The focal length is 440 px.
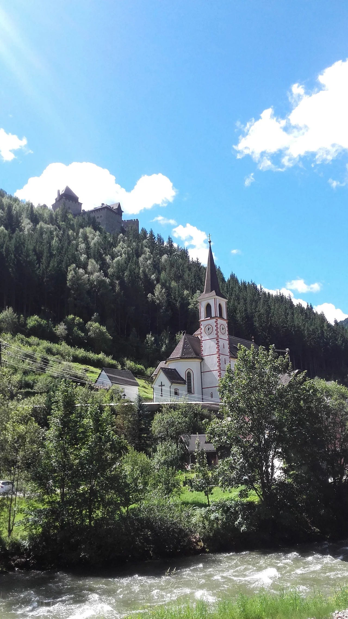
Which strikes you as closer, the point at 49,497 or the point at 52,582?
the point at 52,582

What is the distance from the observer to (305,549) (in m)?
23.1

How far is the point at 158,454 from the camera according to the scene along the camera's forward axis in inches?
1307

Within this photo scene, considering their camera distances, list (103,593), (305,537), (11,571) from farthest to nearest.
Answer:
(305,537) → (11,571) → (103,593)

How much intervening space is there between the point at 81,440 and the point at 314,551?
13444mm

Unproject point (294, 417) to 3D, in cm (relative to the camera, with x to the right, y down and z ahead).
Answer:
(740, 664, 2708)

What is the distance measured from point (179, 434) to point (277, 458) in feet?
55.6

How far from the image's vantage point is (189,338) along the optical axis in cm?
6316

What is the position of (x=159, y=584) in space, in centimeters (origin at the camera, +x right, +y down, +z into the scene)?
(-59, 1138, 1816)

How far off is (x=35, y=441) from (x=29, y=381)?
107 feet

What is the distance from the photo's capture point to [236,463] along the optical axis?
26.8 m

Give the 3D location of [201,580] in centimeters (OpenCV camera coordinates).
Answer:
(116, 1132, 1833)

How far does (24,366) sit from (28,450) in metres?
38.3

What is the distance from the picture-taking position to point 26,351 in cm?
6462

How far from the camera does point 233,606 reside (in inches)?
553

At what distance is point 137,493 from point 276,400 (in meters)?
9.93

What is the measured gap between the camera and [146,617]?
1305 cm

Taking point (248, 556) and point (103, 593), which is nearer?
point (103, 593)

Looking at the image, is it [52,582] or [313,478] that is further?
[313,478]

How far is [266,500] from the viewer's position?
26.2 meters

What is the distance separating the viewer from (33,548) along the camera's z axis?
21.4 metres

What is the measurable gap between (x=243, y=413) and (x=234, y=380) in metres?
2.12

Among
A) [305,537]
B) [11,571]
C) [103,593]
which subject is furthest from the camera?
[305,537]
